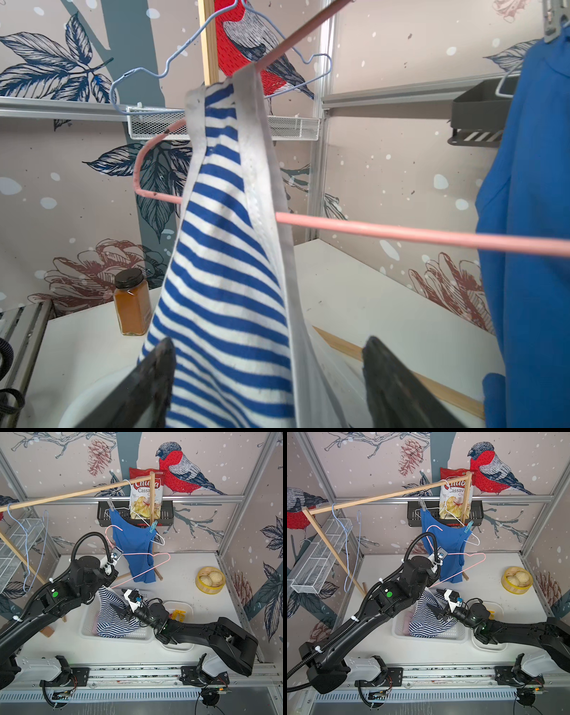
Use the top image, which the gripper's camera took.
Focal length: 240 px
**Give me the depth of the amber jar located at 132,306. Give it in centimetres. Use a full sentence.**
The amber jar located at 132,306 has a depth from the camera of 39.5 centimetres.

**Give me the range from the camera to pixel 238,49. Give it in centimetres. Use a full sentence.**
In this image, the depth of pixel 238,49 is roughly 58.4 centimetres.

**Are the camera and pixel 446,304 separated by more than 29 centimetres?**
yes

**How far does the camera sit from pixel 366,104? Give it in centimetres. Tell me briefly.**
The z-distance from the camera to pixel 366,104 is 61.4 centimetres.

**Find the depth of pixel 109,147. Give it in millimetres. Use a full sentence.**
Seen from the camera, pixel 109,147 lies at a depth of 476 millimetres.

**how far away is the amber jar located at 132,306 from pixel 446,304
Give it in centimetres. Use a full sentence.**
The direct distance between pixel 446,304 and the amber jar located at 132,306 works out to 66.0 centimetres.

